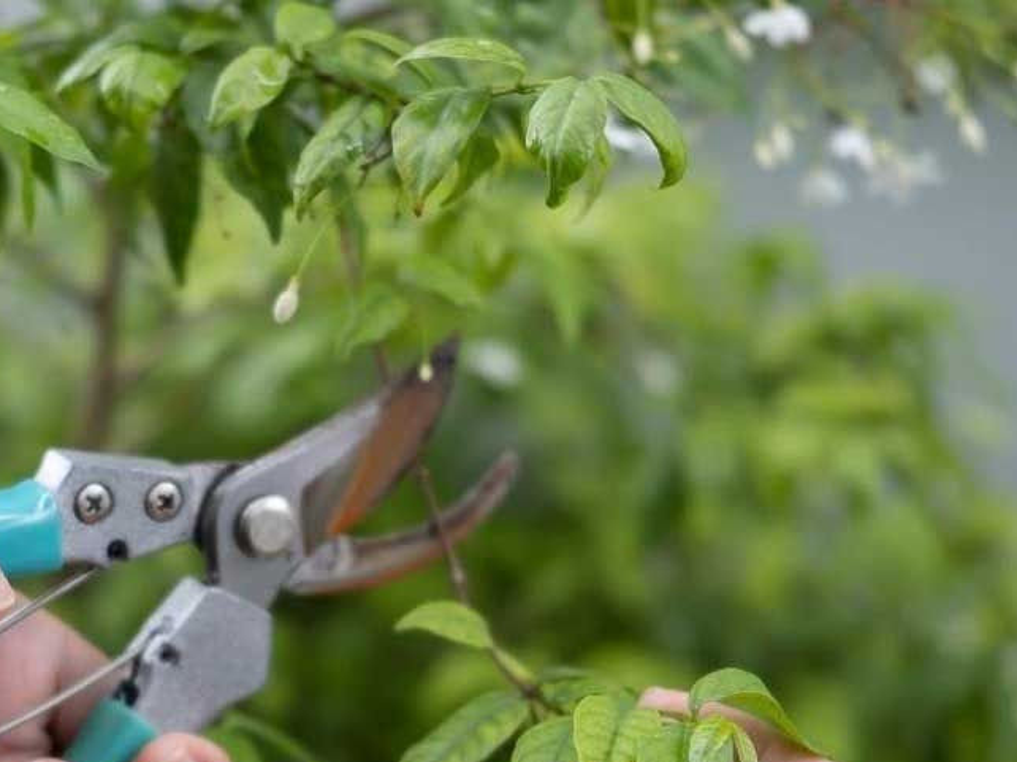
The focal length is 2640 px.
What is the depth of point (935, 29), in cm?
56.5
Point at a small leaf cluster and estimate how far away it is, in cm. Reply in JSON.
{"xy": [596, 743], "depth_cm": 43.6}
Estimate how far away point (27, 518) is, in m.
0.487
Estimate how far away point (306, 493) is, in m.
0.526
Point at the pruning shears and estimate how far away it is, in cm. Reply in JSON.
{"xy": [81, 536], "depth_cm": 49.7}
